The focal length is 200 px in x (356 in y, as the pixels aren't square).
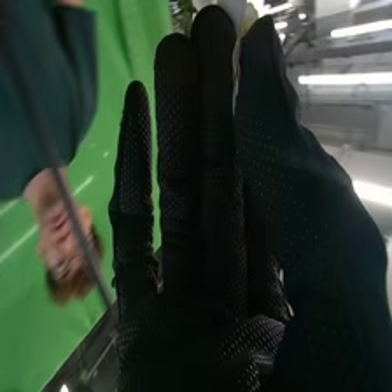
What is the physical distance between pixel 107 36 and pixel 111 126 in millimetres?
293

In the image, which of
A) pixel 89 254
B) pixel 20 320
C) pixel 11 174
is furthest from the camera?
pixel 20 320

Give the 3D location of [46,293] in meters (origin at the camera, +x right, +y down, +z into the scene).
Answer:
(-0.890, 0.325, 1.150)

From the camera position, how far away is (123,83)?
4.020 ft

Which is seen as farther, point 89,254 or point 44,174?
point 44,174

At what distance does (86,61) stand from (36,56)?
0.496 feet

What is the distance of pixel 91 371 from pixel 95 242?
6.466ft

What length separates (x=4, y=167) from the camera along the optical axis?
24.40 inches

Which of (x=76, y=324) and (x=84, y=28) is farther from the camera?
(x=76, y=324)

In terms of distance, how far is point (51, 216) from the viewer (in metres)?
0.666

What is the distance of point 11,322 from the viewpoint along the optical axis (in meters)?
1.059

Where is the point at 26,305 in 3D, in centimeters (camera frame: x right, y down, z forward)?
(-95.3, 34.7, 109.4)

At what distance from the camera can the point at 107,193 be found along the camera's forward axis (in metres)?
1.273

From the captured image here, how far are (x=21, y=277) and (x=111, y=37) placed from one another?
89.2 centimetres

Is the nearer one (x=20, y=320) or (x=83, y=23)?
(x=83, y=23)

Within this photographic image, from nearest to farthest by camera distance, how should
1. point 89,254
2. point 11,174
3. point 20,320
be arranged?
1. point 89,254
2. point 11,174
3. point 20,320

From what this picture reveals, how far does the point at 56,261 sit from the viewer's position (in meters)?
0.696

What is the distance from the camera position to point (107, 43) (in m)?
1.129

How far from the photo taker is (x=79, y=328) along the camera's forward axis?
4.223ft

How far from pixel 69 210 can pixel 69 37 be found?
48.6 cm

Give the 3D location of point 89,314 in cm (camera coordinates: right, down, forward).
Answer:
(-72.3, 45.1, 131.7)

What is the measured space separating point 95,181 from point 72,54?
608mm

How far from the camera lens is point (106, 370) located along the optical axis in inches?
90.68
